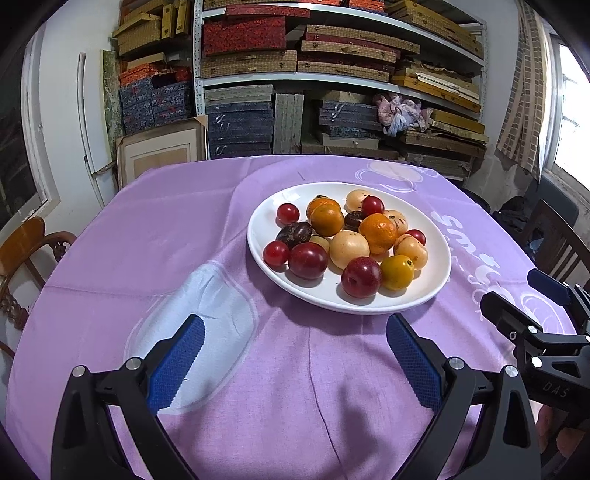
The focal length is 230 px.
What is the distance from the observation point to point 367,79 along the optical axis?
975 mm

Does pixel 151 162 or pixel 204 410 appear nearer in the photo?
pixel 204 410

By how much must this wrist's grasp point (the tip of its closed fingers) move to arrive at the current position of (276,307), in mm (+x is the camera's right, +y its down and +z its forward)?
(-20, 20, 91)

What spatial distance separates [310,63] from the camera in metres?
0.919

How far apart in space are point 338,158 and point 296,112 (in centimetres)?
77.2

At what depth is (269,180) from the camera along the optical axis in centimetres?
45.0

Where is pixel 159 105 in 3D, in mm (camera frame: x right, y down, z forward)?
(-870, -928, 1016)

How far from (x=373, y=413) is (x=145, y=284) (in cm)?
28.3

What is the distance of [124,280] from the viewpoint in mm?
238

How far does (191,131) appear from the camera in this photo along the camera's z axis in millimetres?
1048

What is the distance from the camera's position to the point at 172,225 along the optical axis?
336 millimetres

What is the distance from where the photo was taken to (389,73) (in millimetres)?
942

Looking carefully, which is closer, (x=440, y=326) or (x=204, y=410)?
(x=204, y=410)

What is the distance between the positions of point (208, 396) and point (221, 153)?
4.534 feet

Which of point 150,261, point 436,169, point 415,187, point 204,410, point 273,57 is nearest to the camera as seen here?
point 204,410

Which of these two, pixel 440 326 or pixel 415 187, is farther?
pixel 415 187

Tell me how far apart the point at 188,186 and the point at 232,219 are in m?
0.214

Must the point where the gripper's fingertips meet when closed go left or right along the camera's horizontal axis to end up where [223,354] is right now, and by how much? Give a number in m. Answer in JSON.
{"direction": "left", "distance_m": 0.065}

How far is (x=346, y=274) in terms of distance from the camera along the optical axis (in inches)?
8.32

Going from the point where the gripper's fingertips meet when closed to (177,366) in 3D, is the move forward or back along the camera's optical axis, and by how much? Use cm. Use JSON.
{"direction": "back", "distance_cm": 5.4}

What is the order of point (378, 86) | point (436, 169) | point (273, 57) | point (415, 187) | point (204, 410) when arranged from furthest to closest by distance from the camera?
point (436, 169) → point (378, 86) → point (273, 57) → point (415, 187) → point (204, 410)

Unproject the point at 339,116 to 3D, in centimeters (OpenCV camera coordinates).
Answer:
(25.4, -78.9, 113.7)

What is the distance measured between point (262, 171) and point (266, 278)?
0.977 ft

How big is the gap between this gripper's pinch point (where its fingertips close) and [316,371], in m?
0.080

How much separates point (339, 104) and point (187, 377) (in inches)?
54.74

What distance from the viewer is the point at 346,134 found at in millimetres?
1197

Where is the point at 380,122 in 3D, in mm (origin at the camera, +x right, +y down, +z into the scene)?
(508, -781, 1141)
